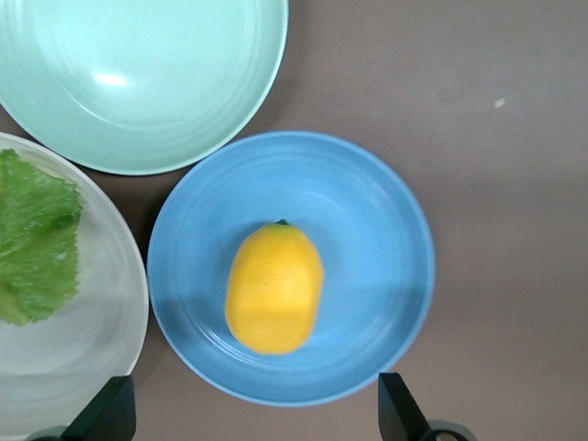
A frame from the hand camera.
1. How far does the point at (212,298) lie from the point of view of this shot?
30.4 cm
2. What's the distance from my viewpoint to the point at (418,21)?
28.5 cm
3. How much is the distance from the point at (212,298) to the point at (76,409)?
13.1 cm
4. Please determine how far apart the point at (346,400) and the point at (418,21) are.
28.9 cm
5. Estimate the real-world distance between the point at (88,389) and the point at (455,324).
28.6 cm
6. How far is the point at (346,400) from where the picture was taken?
33.3 cm
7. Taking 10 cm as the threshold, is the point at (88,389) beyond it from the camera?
Yes
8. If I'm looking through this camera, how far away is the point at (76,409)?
29.7 cm
